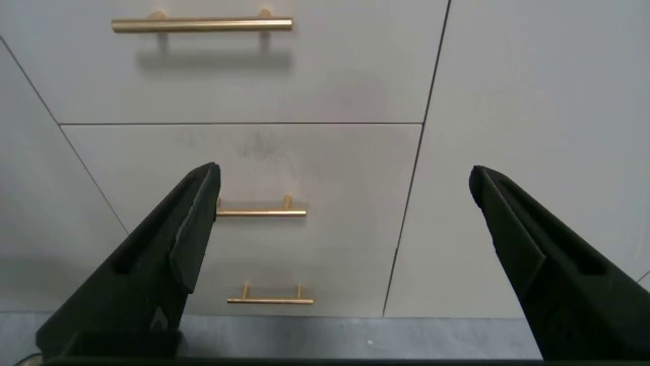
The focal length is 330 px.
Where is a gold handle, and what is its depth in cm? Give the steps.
Location: (262, 23)
Endpoints: (111, 22), (291, 19)
Apparent size = √((291 − 111)² + (22 − 19)²) = 180 px
Actual size ≈ 13.7 cm
Depth = focal length × actual size ÷ apparent size = 330 × 13.7 ÷ 180 = 25.1 cm
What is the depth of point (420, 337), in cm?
73.9
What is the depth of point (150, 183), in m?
0.395
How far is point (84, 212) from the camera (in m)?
0.445
